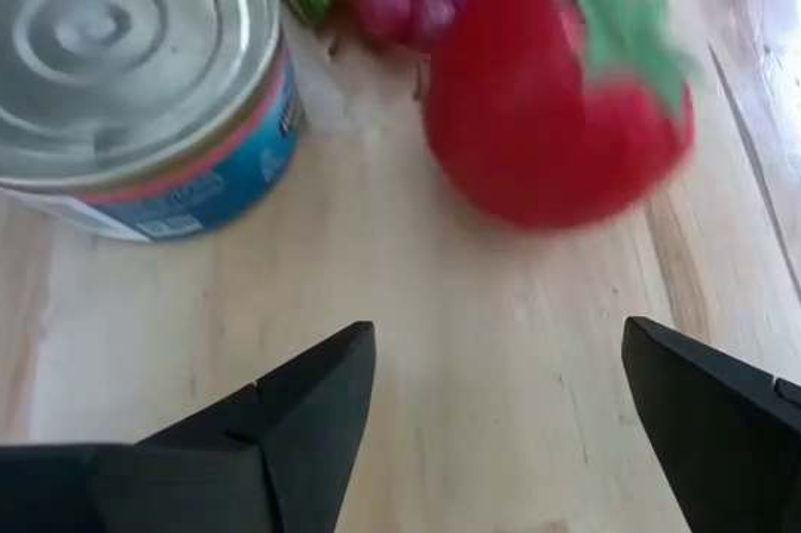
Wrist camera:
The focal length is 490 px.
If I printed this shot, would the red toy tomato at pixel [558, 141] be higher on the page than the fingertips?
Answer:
yes
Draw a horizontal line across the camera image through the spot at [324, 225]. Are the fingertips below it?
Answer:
yes
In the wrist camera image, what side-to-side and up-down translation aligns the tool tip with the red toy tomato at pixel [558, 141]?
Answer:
9 mm to the right and 44 mm up
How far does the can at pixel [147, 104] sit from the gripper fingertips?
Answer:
about 99 mm
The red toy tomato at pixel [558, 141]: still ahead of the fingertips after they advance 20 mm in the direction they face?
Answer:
no
